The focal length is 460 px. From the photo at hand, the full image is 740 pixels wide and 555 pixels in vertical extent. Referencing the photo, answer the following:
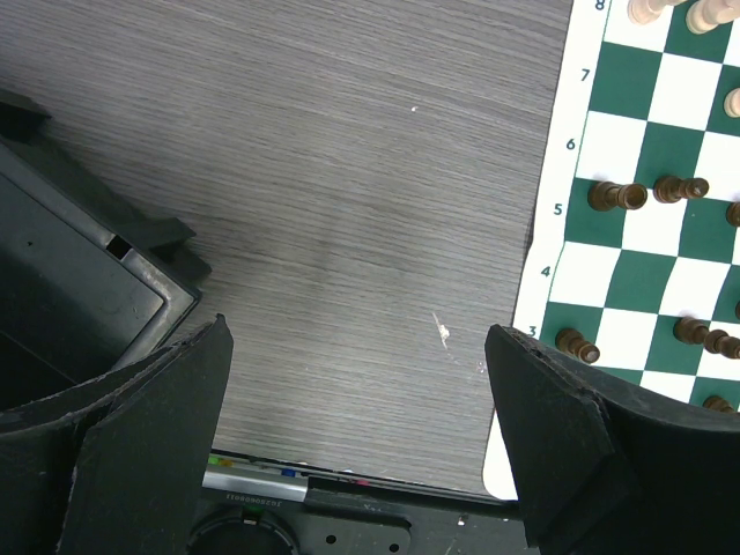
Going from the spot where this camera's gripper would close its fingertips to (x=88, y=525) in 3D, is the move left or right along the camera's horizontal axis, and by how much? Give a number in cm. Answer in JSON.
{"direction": "left", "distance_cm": 4.2}

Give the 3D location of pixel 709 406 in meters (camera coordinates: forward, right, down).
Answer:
(0.291, 0.219, 0.082)

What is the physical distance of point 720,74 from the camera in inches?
10.04

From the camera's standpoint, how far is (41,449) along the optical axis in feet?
0.197

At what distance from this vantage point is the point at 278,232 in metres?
0.249

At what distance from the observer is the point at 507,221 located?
0.260 metres

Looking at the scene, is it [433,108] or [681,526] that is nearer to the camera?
[681,526]

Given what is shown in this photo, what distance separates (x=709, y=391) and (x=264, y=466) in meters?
0.289

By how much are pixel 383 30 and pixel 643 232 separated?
0.189m

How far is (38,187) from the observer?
0.160 m

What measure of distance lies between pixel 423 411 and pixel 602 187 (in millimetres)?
166

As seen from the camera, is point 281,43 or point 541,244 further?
point 541,244

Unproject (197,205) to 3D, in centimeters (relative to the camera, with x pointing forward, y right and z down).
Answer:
(24.2, -9.3, -4.0)

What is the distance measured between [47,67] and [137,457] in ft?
0.745

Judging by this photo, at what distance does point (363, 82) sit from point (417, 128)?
3.8 cm

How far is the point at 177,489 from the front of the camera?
104 millimetres

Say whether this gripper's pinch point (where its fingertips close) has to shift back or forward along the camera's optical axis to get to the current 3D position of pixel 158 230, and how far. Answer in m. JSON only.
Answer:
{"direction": "forward", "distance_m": 0.055}

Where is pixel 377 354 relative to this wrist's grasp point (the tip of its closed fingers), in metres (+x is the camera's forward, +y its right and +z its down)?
(0.118, 0.007, 0.025)

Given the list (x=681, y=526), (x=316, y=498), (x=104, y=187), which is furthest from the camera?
(x=316, y=498)

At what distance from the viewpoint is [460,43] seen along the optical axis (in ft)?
0.788

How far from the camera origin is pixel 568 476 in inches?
3.59

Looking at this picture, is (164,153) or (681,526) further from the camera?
(164,153)

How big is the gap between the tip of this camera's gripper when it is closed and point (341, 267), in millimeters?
110

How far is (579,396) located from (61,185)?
18.5 centimetres

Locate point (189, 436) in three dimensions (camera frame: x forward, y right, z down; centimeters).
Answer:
(11.1, -4.5, 3.9)

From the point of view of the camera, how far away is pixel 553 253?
0.868 feet

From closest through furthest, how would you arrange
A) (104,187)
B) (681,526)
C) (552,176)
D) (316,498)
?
1. (681,526)
2. (104,187)
3. (552,176)
4. (316,498)
